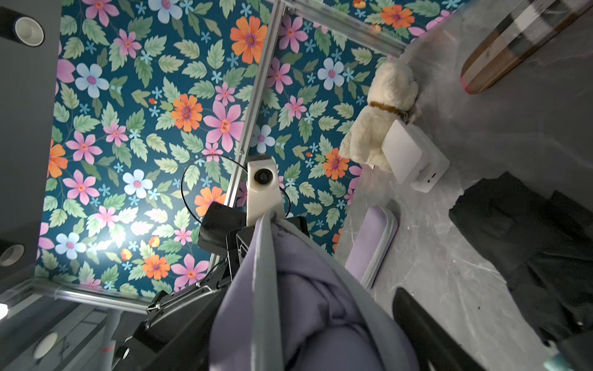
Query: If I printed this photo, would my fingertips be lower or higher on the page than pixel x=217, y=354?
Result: The fingertips are higher in the photo.
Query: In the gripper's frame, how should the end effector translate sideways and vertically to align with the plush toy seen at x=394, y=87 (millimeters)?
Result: In the tool frame, pointing the fingers straight at the plush toy seen at x=394, y=87 calls for a shift of 178 millimeters to the right and 58 millimeters up.
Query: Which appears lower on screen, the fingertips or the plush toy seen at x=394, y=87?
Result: The fingertips are lower in the picture.
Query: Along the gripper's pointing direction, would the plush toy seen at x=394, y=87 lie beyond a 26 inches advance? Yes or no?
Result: No
